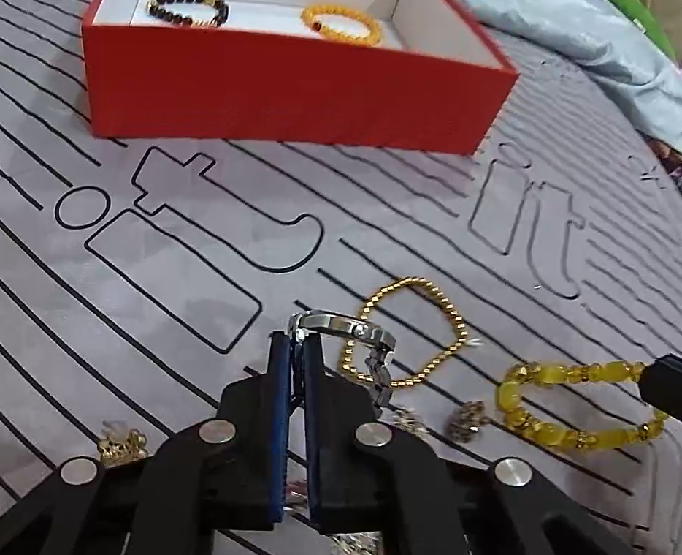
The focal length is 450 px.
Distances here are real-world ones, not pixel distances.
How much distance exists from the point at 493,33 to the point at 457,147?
25.8cm

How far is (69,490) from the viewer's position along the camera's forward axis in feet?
0.194

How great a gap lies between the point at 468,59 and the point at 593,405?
8.71 inches

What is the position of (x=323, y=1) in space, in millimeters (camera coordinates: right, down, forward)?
(-11, -229, 326)

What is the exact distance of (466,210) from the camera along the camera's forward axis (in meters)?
0.243

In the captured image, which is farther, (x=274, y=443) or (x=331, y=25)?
(x=331, y=25)

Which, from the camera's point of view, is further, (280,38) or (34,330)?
(280,38)

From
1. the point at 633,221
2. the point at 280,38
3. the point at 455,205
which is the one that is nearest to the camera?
the point at 280,38

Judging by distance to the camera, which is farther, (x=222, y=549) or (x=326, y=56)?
(x=326, y=56)

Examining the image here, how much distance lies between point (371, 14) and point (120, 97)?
25.9 centimetres

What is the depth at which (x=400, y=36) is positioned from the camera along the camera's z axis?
0.342m

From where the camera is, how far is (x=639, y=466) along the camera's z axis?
188 millimetres

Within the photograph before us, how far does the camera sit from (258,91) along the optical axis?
19.6cm

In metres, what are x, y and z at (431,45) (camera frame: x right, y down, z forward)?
(0.072, -0.172, 0.303)

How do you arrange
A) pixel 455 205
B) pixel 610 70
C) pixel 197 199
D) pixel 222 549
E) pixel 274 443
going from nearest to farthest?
pixel 274 443 → pixel 222 549 → pixel 197 199 → pixel 455 205 → pixel 610 70

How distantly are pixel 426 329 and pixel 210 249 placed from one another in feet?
0.327

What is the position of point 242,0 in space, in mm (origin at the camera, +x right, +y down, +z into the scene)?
(-76, -223, 308)

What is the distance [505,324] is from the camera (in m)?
0.211

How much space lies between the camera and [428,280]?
0.210 metres

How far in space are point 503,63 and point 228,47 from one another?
0.159m

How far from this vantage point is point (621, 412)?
7.99 inches

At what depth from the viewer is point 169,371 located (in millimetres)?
153
